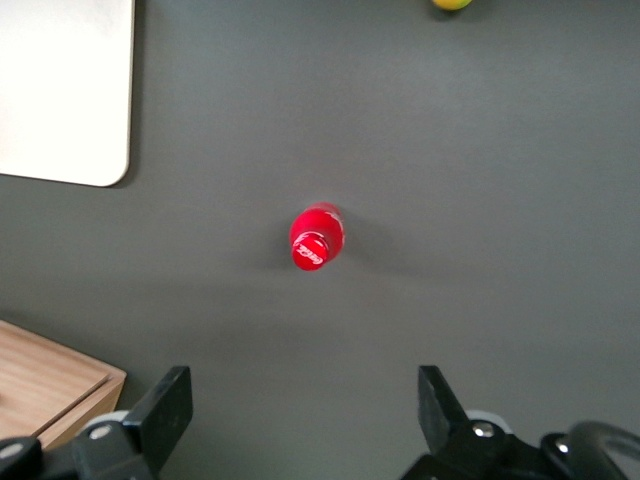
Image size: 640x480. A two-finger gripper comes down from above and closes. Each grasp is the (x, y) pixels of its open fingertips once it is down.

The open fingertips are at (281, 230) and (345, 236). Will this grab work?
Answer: Yes

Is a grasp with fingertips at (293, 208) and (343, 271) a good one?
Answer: Yes

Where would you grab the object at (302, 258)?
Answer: [[288, 226], [343, 250]]

